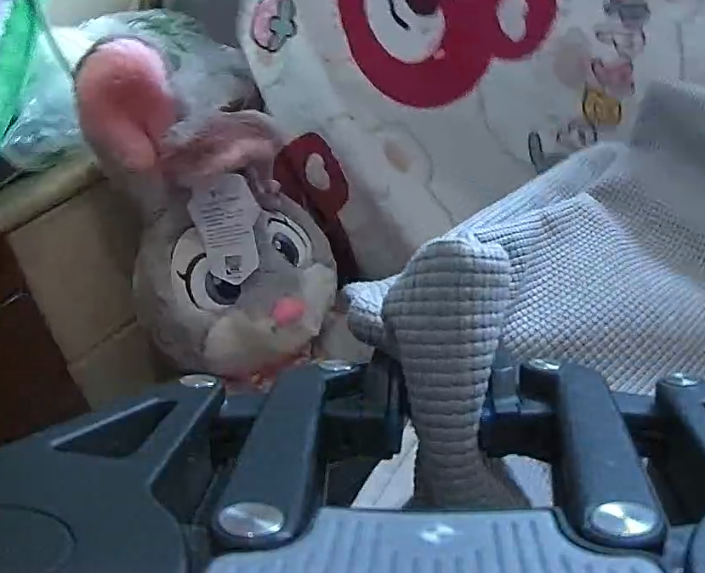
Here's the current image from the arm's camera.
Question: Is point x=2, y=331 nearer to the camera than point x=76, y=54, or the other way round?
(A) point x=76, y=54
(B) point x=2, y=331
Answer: B

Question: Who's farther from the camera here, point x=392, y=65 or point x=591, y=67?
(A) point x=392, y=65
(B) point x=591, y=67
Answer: A

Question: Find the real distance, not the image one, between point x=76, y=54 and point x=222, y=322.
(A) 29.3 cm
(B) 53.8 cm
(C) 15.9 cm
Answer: A

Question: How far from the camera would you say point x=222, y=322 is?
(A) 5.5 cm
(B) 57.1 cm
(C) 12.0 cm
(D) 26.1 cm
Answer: B

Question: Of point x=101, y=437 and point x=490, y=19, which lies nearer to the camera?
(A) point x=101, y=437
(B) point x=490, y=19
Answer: A

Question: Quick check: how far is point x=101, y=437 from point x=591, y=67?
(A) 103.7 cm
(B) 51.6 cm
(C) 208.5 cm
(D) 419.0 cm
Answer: B

